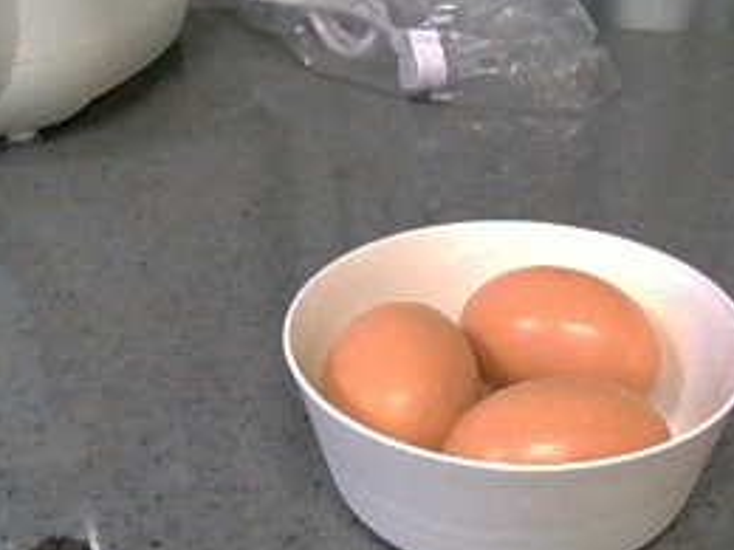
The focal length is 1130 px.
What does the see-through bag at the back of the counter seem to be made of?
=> Clear plastic
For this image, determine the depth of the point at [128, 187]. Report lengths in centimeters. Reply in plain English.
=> Roughly 47.7 cm from the viewpoint.
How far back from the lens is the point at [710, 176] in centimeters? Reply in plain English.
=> I'd say 48.3 cm.
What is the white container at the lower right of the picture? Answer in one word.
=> Bowl
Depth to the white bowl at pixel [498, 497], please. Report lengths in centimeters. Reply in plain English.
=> Depth: 23.9 cm.
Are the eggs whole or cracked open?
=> The eggs look whole, with no cracks showing in their shells.
